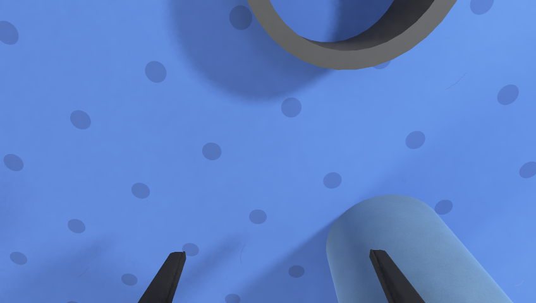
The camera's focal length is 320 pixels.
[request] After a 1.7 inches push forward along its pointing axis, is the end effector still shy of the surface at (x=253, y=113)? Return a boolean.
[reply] True
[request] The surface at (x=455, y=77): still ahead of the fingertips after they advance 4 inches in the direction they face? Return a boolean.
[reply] False
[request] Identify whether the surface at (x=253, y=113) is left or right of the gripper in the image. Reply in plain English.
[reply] The answer is left.
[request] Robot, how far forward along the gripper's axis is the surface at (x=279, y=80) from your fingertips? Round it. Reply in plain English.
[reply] 3 inches.
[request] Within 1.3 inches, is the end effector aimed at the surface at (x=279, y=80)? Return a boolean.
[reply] False
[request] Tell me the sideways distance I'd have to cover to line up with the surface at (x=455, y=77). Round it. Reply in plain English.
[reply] Around 4 inches right.
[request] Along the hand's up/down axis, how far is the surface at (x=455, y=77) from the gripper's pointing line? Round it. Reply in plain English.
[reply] Should be 2 inches up.
